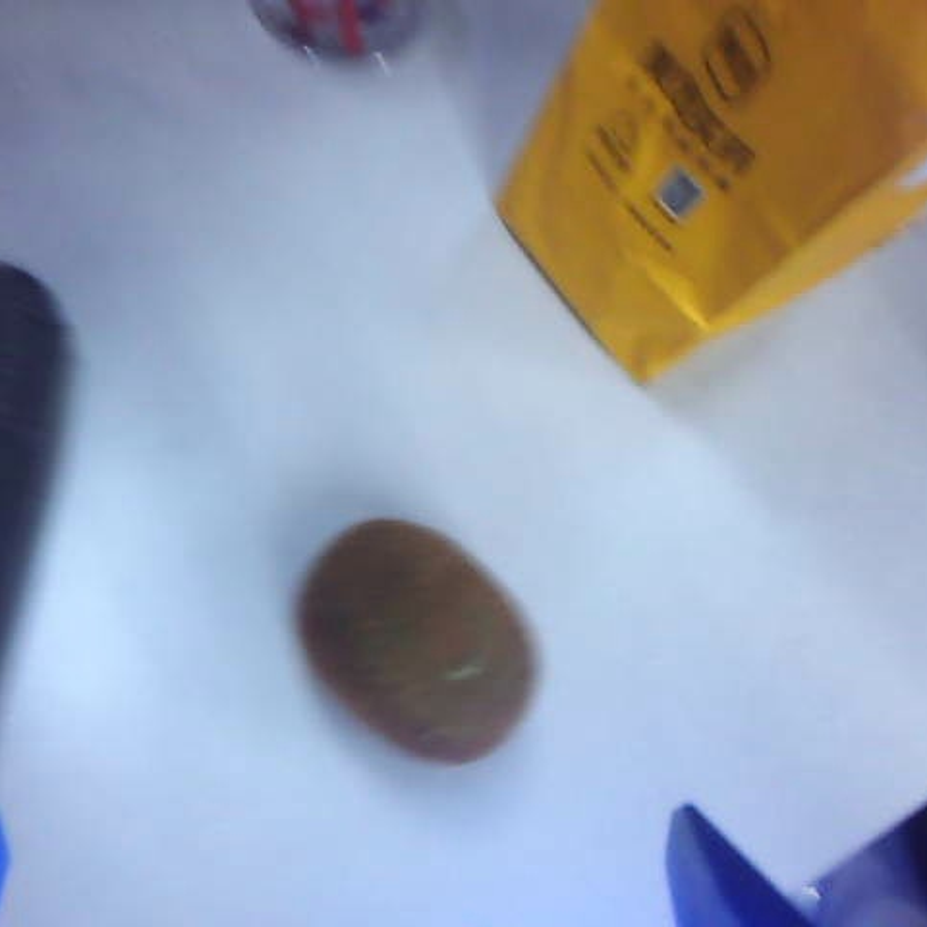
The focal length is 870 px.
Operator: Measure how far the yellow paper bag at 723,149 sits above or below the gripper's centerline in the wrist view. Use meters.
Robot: up: 0.038
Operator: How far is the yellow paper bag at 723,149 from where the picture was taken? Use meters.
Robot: 0.240
